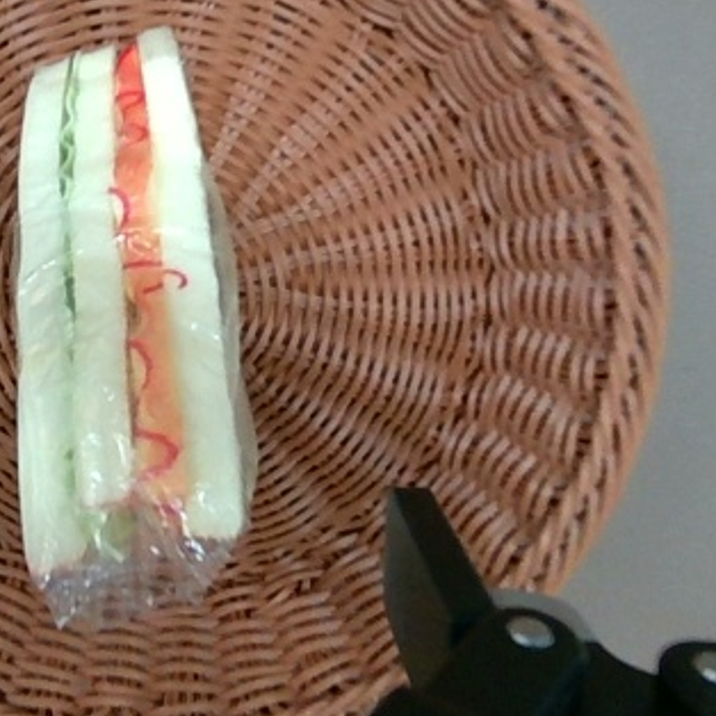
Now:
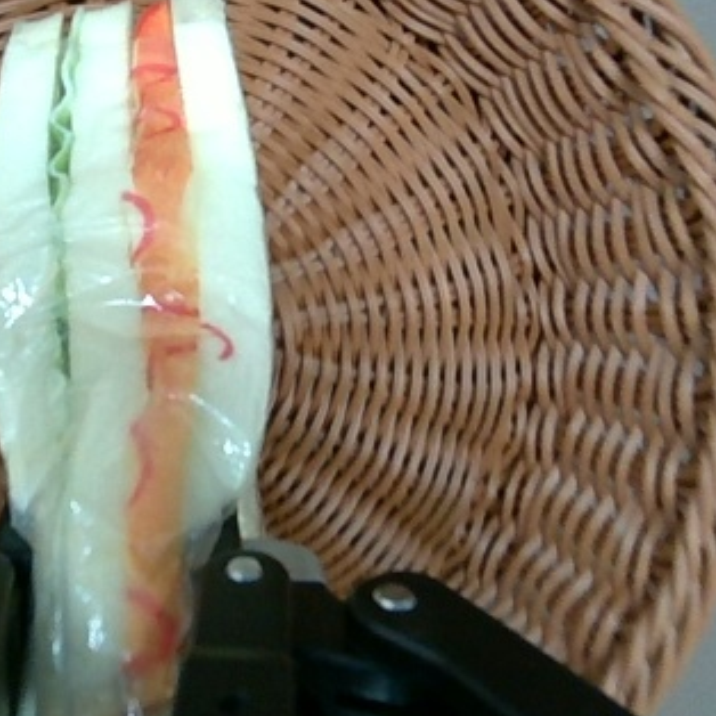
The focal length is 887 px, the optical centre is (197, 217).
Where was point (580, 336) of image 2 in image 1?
[520, 264]
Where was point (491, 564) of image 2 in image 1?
[458, 456]
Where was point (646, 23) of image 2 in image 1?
[549, 9]
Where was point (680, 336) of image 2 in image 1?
[592, 258]
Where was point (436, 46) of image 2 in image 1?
[390, 32]
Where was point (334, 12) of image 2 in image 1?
[303, 8]
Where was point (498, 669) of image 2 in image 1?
on the gripper
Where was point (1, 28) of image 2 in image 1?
[33, 38]
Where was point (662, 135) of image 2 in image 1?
[564, 98]
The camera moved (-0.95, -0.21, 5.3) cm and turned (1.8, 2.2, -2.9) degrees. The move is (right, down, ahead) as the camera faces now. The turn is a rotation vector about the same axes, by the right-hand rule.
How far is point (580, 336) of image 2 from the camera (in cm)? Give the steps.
Same point in image 1: (520, 264)
Lens distortion: small
With the camera's turn undone = (520, 264) rotated by (-1.8, -2.2, 2.9) degrees = (479, 306)
Disparity in x = 479 - 580 = -101 px
Pixels from centre = 479 - 197 = 282 px
Depth = (focal length · move right - pixels from centre · move ahead) / disparity = (887 · (-0.95) - 282 · 5.3) / (-101) = (-842.65 - 1494.6) / (-101) = -2337.25 / (-101) = 23.1 cm
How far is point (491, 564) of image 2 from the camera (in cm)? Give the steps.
Same point in image 1: (458, 456)
Lens distortion: small
With the camera's turn undone = (458, 456) rotated by (-1.8, -2.2, 2.9) degrees = (411, 496)
Disparity in x = 411 - 491 = -80 px
Pixels from centre = 411 - 197 = 214 px
Depth = (focal length · move right - pixels from centre · move ahead) / disparity = (887 · (-0.95) - 214 · 5.3) / (-80) = (-842.65 - 1134.2) / (-80) = -1976.85 / (-80) = 24.7 cm
